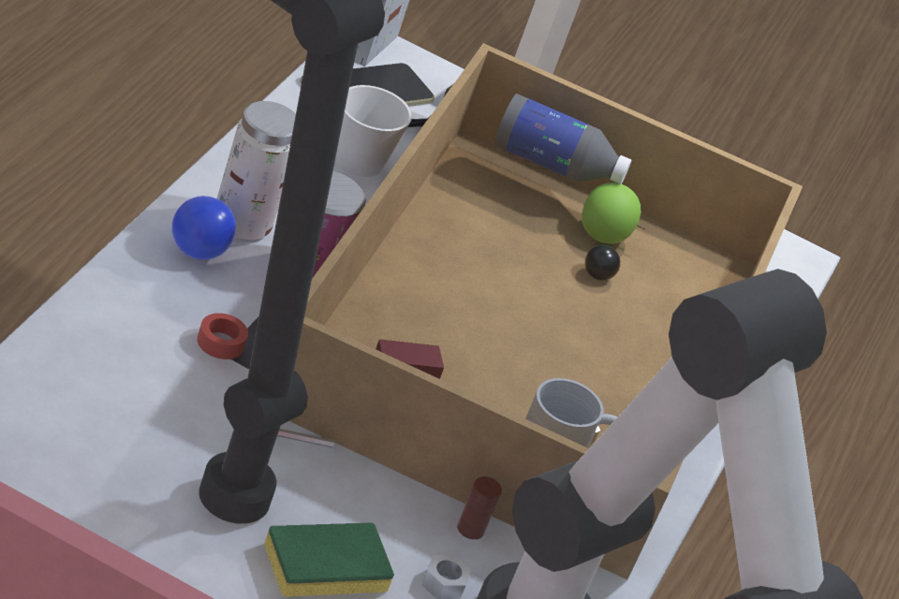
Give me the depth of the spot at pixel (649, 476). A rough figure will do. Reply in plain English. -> Approximately 7 feet.
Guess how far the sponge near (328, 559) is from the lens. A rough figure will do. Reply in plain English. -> About 7 feet.
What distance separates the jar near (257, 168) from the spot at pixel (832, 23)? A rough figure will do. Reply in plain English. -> roughly 8 feet
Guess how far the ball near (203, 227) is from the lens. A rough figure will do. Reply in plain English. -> I'd say 8 feet.
